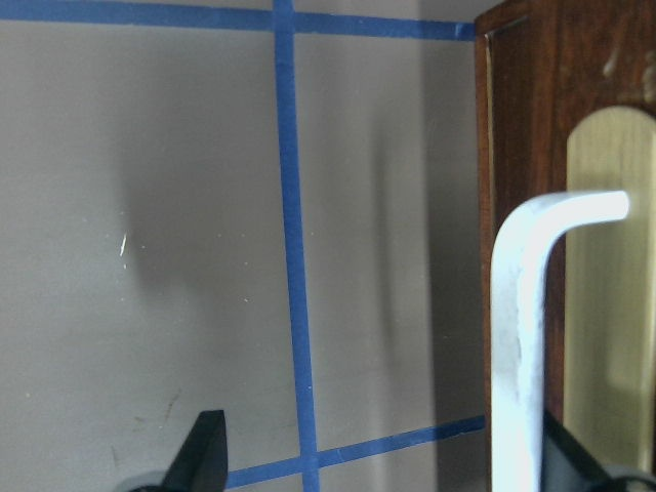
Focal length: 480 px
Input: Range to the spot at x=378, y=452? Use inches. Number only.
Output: 11
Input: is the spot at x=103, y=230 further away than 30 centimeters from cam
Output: no
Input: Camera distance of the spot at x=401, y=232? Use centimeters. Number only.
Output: 27
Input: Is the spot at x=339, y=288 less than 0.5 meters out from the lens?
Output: yes
